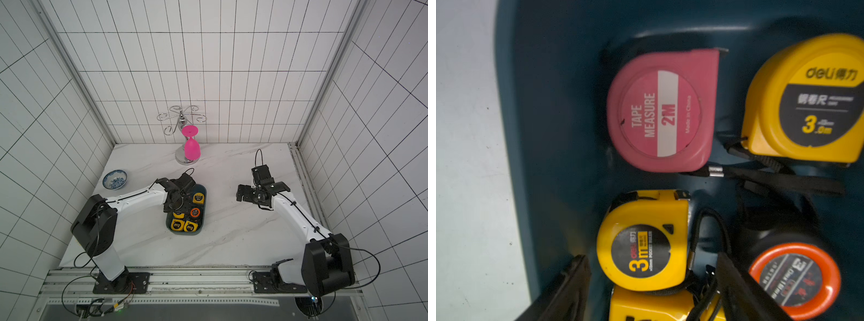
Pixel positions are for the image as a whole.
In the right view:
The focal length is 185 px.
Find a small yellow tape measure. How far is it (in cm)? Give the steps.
Position in the image: (645, 248)
Edge pixels: (597, 238), (687, 241)
Size in pixels = √((687 − 597)² + (241 − 238)²) = 90 px
Physical size ≈ 5.0 cm
Distance = focal length × physical size ÷ size in pixels = 185 × 5.0 ÷ 90 = 10.3 cm
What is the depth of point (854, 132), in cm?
8.1
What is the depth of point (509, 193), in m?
0.13
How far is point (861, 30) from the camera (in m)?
0.08
